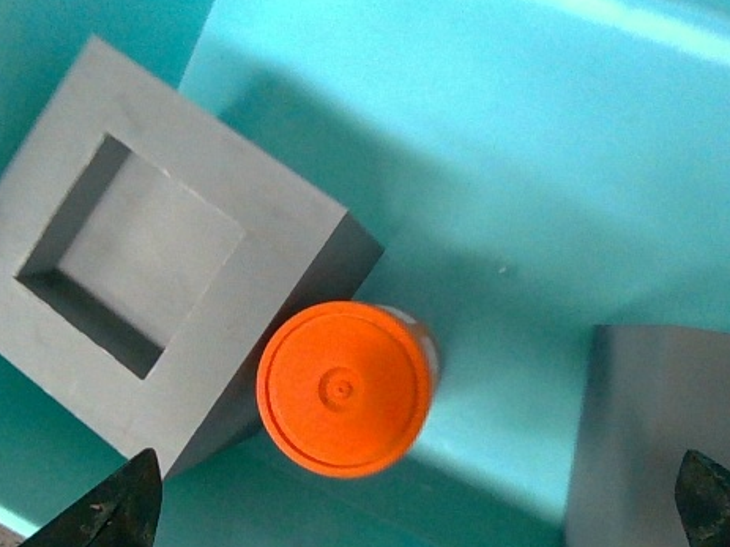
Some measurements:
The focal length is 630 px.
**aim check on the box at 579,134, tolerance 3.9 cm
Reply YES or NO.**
NO

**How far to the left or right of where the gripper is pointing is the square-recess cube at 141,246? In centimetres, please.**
Probably 7.2 cm to the left.

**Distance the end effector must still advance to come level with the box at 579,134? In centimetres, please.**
15.8 cm.

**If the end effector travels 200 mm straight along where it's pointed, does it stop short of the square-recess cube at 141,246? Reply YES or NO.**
NO

